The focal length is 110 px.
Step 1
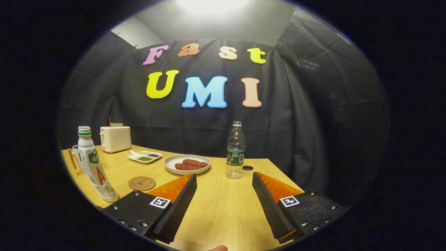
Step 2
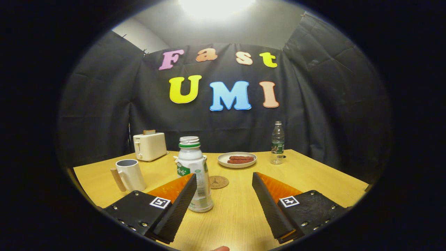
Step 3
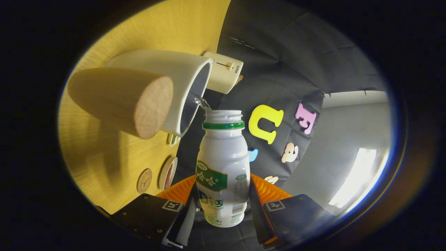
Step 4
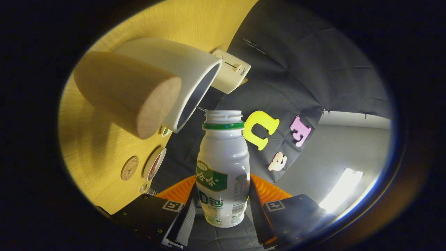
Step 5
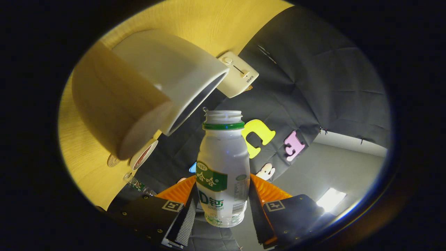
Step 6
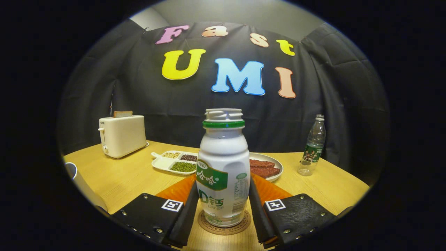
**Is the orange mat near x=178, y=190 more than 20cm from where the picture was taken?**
no

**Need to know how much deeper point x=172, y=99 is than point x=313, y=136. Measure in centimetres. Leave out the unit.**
37.9

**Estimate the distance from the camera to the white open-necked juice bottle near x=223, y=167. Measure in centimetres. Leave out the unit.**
8.8

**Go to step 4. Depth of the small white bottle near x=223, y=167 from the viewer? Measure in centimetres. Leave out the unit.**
8.9

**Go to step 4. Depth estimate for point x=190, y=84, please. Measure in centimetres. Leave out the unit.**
6.2

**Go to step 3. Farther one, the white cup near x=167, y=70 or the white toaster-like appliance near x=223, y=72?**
white toaster-like appliance

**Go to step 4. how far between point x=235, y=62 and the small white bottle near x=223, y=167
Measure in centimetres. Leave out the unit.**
41.9

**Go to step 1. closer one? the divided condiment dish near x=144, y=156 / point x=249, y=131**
divided condiment dish near x=144, y=156

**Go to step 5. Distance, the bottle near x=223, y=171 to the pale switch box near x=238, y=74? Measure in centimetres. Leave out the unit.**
38.5

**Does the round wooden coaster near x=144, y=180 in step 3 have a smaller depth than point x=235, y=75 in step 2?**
yes

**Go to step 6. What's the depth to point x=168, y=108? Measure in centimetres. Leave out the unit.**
66.2

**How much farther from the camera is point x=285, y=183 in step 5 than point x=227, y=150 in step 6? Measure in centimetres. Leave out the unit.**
101.6

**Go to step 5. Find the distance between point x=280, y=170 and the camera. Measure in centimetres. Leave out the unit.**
105.6

